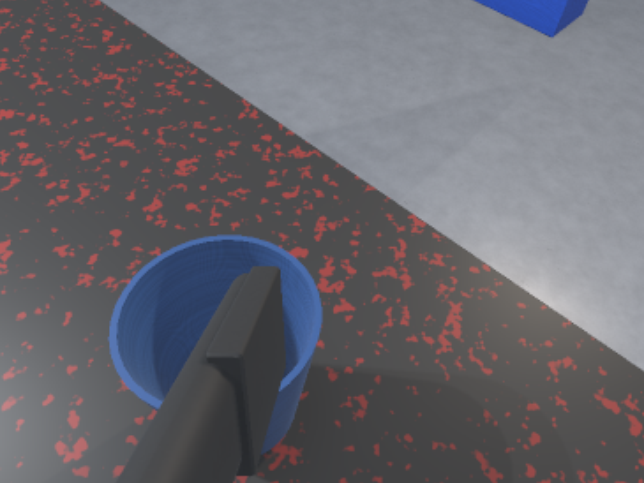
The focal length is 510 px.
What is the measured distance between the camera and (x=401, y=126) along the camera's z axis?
1404 millimetres

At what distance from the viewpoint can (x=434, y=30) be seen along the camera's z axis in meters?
1.715

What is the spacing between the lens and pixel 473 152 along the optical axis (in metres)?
1.347

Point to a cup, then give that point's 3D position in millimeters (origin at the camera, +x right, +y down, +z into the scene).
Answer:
(186, 307), at (-68, 34, 274)

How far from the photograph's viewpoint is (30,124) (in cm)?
46.2

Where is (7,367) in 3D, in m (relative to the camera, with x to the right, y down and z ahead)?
(-0.185, 0.075, 0.329)

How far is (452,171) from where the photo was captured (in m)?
1.299

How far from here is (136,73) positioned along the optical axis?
0.511 metres

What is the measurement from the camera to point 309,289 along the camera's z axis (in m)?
0.237

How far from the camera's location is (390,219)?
1.331 ft
